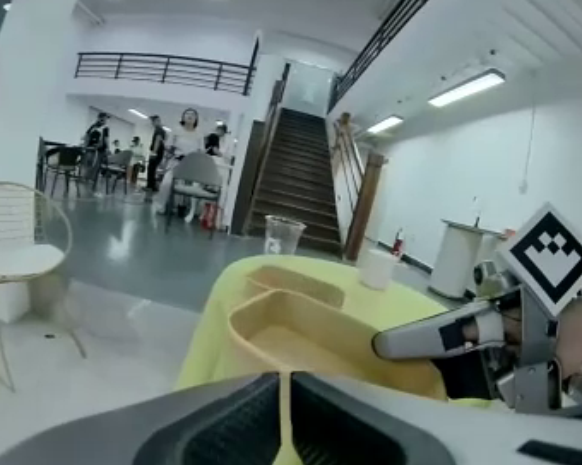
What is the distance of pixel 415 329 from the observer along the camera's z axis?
0.19 meters

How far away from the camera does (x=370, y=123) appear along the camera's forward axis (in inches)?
200.49

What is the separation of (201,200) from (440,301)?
277.9cm

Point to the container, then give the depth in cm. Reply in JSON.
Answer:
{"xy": [291, 332], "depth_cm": 25.0}

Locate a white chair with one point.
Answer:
(11, 258)

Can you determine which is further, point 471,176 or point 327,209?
point 327,209

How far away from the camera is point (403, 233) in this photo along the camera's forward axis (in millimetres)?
4201

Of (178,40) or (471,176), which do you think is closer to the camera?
(471,176)

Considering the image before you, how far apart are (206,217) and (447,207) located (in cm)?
309.2

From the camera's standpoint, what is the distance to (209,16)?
5584 millimetres

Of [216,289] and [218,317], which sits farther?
[216,289]

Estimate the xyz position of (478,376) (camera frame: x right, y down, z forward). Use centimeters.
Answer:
(17.5, 13.1, 18.9)

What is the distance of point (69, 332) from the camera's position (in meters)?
1.01

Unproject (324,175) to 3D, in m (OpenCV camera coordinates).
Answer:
(0.565, -0.975, 4.322)

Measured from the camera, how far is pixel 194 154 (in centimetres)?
215.8

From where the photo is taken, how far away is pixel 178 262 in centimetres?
169.5

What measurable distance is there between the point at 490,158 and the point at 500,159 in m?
0.16

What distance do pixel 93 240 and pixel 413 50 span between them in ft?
11.70

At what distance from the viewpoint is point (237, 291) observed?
444mm
